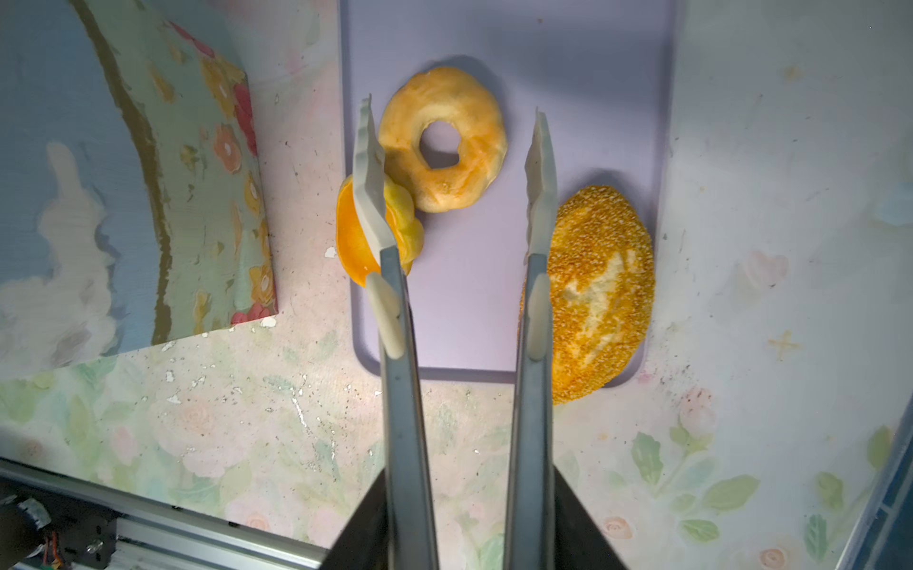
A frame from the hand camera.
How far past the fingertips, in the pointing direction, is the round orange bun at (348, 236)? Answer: about 18.7 centimeters
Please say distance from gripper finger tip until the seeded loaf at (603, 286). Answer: about 17.7 centimeters
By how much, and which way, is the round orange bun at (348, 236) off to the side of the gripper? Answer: 8.8 centimeters to the left
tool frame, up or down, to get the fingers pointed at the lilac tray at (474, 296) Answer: down
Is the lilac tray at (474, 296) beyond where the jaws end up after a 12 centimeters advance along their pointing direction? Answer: yes
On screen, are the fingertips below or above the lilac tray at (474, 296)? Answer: below
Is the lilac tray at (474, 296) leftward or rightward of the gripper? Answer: right
